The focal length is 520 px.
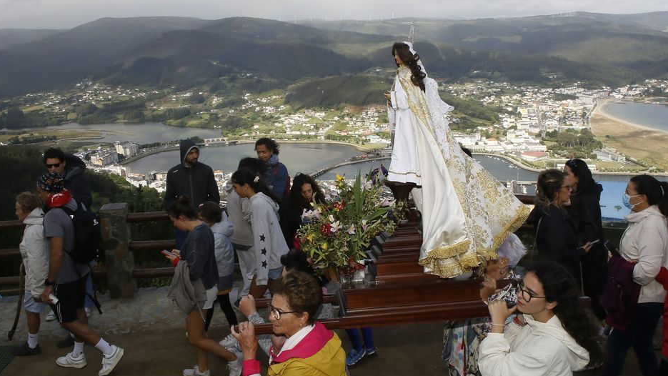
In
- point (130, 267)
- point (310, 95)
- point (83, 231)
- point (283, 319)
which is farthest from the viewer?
point (310, 95)

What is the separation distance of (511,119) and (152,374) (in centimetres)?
5369

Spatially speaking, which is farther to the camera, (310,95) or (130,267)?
(310,95)

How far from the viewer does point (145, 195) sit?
826 inches

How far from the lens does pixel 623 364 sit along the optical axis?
4.38m

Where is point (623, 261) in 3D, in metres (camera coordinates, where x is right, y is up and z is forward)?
(2.21, -0.57, 3.92)

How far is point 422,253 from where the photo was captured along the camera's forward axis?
3477 mm

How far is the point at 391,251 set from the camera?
3631 mm

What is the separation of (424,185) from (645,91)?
295 feet

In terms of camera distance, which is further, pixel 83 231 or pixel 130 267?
pixel 130 267

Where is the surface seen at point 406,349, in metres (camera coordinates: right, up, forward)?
(0.72, -1.61, 5.09)

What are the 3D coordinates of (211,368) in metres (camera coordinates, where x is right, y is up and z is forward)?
(-1.16, -1.71, 4.86)

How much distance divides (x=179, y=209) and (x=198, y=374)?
60.7 inches

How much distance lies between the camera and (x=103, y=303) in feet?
21.0

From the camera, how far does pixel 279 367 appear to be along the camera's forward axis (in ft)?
7.63

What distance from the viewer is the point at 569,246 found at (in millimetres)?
4284

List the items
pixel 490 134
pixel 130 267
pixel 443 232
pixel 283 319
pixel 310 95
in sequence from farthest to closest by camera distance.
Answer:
pixel 310 95 > pixel 490 134 > pixel 130 267 > pixel 443 232 > pixel 283 319

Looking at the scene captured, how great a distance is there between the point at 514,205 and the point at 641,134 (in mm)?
49275

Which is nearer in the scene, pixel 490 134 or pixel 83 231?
pixel 83 231

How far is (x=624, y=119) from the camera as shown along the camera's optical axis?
2233 inches

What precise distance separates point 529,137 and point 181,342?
1432 inches

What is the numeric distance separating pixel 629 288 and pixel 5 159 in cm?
3474

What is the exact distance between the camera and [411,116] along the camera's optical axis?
358 cm
